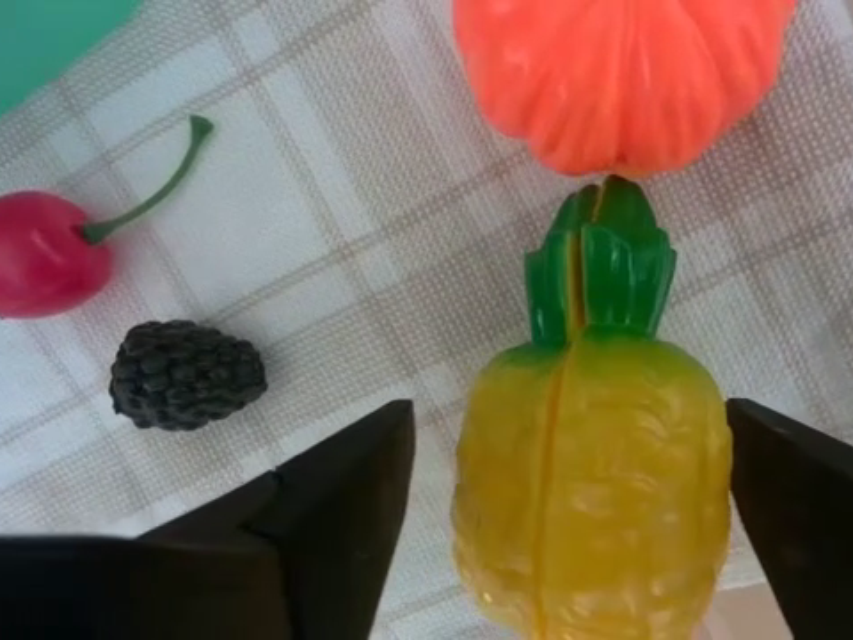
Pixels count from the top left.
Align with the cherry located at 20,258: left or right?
left
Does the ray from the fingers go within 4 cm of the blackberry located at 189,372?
No
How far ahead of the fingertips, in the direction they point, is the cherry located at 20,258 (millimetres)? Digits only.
5
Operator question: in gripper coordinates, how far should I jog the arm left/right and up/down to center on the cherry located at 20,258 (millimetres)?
left 99; up 31
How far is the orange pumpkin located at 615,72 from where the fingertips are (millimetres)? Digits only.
63
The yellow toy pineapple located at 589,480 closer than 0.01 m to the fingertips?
No
